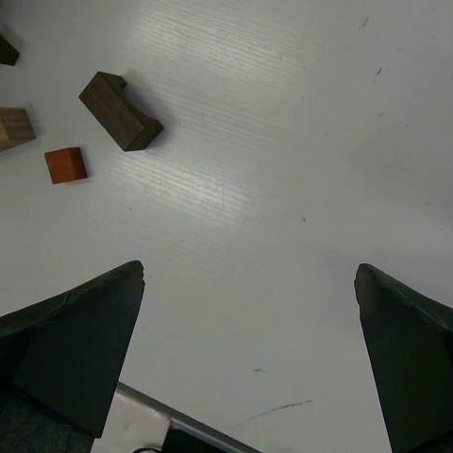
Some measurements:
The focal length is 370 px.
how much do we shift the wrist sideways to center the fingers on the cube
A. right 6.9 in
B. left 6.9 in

B.

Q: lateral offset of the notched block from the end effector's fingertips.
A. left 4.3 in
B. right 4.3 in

A.

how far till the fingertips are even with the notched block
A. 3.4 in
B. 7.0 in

B.

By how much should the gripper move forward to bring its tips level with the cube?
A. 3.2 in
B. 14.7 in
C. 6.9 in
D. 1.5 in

C.

